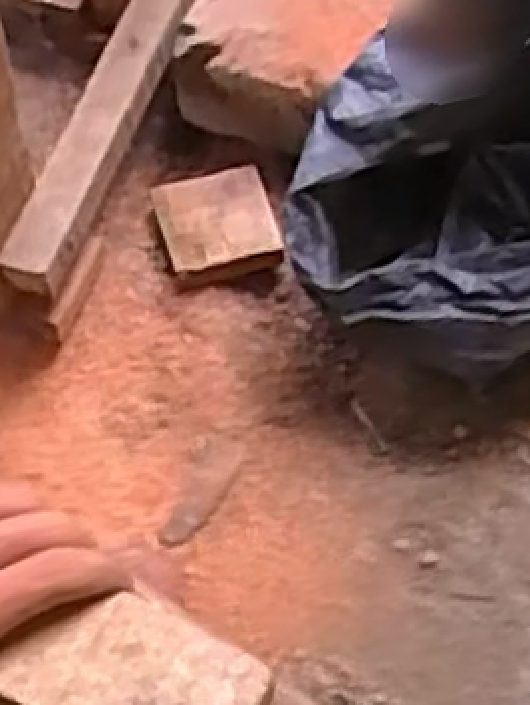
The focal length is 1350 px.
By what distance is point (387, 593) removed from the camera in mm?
641

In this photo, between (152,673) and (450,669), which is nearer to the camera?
(152,673)

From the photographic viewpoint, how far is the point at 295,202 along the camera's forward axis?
0.635 metres

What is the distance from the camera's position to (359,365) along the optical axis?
2.306 feet

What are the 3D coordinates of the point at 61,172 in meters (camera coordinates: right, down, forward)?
(-0.100, -0.088, 0.659)

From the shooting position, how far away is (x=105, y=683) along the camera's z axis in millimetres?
479

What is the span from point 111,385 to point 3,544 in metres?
0.221

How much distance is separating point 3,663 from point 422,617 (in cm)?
22.9

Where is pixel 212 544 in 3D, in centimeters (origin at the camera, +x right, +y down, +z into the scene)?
(-2.5, 9.3, 65.2)

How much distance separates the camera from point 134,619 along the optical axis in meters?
0.495

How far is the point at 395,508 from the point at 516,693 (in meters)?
0.104

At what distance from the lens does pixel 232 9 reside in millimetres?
716

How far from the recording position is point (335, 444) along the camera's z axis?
2.226ft

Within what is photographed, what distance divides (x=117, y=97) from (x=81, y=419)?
0.164 meters

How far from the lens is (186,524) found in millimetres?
656

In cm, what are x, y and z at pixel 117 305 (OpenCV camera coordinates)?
(-7.8, -2.5, 71.2)

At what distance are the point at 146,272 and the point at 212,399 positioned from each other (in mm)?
81

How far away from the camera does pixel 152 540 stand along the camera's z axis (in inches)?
25.76

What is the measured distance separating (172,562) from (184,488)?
0.039 m
